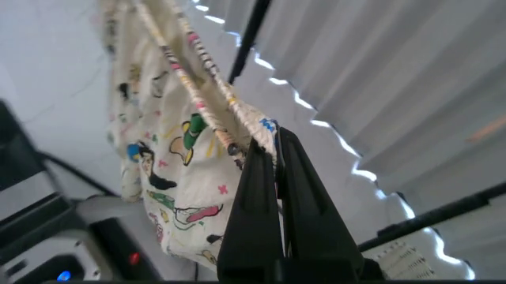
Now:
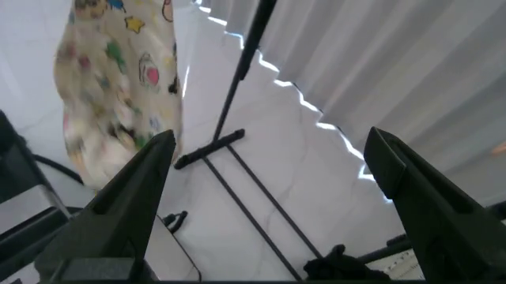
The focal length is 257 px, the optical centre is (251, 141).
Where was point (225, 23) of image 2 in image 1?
[223, 21]
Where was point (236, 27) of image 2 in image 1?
[233, 26]
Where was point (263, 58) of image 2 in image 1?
[259, 57]
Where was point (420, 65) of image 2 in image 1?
[411, 64]
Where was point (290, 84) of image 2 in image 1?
[285, 82]
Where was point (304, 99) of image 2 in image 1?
[299, 97]
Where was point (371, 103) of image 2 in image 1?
[365, 101]
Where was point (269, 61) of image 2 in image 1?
[265, 60]
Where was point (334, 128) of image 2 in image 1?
[327, 126]
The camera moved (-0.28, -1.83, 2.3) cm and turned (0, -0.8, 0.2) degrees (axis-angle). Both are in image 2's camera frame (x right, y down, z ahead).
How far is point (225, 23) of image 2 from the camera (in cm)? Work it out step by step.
Same point in image 1: (223, 21)
Lens distortion: small
With the camera's turn undone = (223, 21) rotated by (0, 0.8, -0.2) degrees = (226, 21)
Disparity in y = 21 - 23 = -2 px, too small to triangulate
Depth: about 186.7 cm
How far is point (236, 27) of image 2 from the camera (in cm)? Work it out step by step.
Same point in image 1: (233, 26)
Lens distortion: small
With the camera's turn undone = (233, 26) rotated by (0, 0.8, -0.2) degrees = (236, 26)
Disparity in y = 26 - 27 = -1 px, too small to triangulate
Depth: about 181.3 cm
